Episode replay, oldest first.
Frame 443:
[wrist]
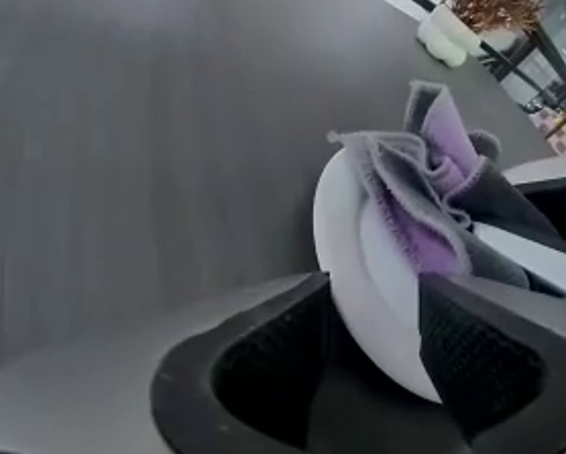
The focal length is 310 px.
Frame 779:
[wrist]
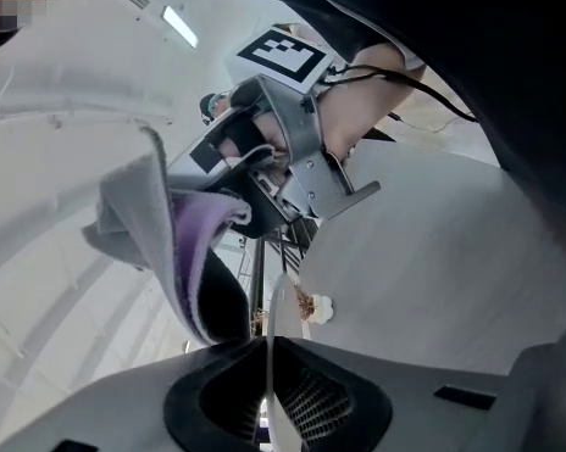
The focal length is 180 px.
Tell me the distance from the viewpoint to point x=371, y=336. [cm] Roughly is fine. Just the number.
43
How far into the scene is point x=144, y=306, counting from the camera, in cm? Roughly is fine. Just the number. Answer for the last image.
437
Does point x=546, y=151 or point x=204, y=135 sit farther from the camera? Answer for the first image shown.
point x=546, y=151
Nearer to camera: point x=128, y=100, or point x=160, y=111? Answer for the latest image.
point x=128, y=100
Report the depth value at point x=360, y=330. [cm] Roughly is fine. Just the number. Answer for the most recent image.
47
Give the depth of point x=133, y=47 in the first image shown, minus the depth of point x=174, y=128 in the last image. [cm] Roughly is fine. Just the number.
-361
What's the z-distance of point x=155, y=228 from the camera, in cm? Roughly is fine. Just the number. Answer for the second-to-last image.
12
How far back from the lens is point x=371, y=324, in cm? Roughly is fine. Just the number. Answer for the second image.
44
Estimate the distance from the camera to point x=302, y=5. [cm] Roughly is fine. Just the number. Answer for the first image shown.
28
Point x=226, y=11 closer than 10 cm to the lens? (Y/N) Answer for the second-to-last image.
N.
